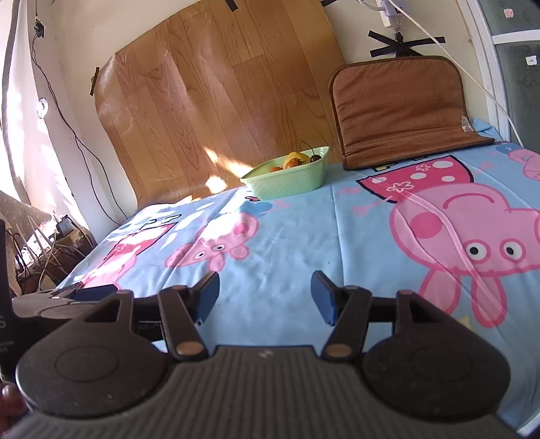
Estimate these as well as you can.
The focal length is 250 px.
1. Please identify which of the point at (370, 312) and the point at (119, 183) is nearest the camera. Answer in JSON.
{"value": "point at (370, 312)"}
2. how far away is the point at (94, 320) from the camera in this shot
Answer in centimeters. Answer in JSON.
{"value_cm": 6.3}
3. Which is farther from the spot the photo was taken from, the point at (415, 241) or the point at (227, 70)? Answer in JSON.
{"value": "point at (227, 70)"}
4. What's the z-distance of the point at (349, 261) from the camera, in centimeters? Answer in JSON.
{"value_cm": 24.1}
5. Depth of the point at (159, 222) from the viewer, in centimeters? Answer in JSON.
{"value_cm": 61.4}
